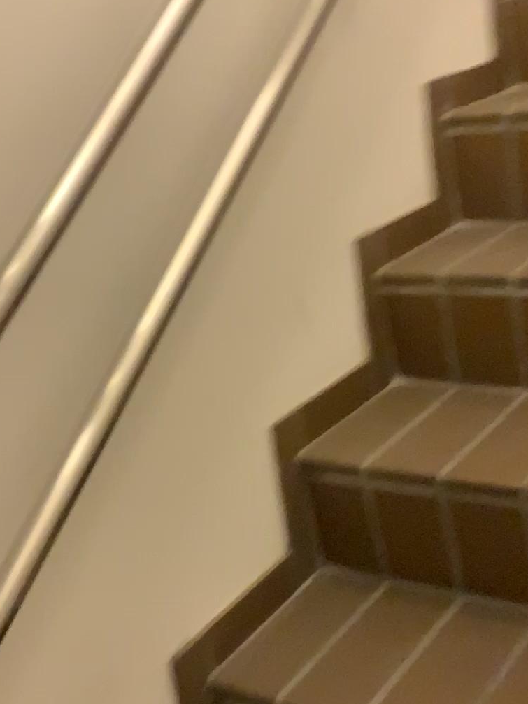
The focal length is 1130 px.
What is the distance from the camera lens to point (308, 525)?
5.11 feet

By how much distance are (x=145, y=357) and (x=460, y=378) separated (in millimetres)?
651

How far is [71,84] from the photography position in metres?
1.13

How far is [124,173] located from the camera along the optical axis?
1.22 meters

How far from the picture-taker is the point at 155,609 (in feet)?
4.32

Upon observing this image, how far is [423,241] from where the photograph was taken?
1.79 metres

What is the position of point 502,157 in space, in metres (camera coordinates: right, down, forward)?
(0.38, -0.31, 1.84)

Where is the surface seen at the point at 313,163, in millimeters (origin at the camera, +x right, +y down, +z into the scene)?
(67, -256, 1541)

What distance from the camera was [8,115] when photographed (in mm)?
1067

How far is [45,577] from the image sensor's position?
115cm

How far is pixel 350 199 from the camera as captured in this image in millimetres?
1631

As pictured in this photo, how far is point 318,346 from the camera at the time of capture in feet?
5.17

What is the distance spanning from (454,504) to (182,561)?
0.35 meters

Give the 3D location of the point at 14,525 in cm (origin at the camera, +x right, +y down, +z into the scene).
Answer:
(-25, 17, 110)
